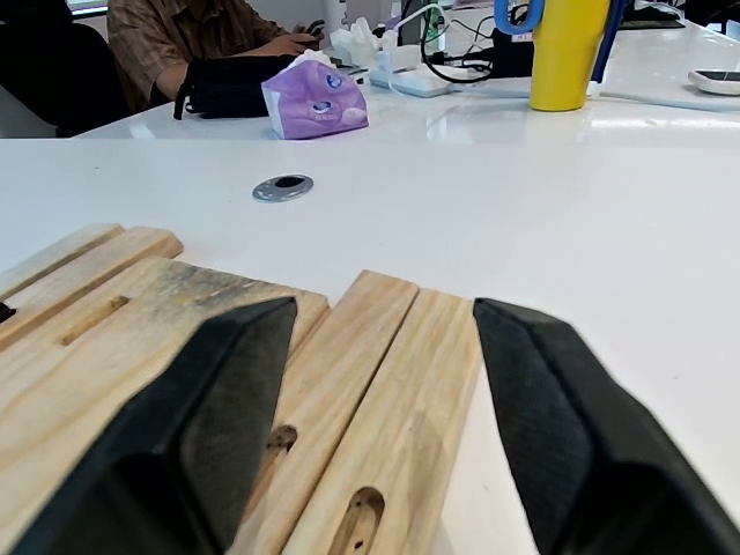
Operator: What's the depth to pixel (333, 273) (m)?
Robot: Around 0.225 m
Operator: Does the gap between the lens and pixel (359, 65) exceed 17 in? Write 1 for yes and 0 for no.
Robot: 1
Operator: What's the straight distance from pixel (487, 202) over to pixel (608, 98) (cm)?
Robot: Around 34.7 cm
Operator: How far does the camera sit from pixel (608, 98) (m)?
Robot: Around 0.465 m
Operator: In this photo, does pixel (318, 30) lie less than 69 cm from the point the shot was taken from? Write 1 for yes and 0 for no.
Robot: 0
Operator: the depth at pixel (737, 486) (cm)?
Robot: Around 11.2 cm
